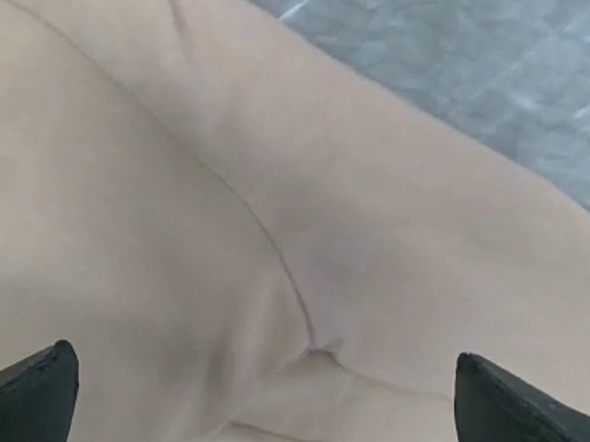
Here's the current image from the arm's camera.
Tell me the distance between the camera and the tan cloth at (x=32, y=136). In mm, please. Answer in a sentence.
The tan cloth sits 207 mm from the camera.
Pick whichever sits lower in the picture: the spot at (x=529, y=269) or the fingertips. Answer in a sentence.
The fingertips are lower in the picture.
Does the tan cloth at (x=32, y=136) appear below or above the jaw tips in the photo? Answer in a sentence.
The tan cloth at (x=32, y=136) appears above the jaw tips in the photo.
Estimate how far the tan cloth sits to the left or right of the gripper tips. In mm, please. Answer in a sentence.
For the fingers to line up with the tan cloth, the hand should shift 77 mm left.
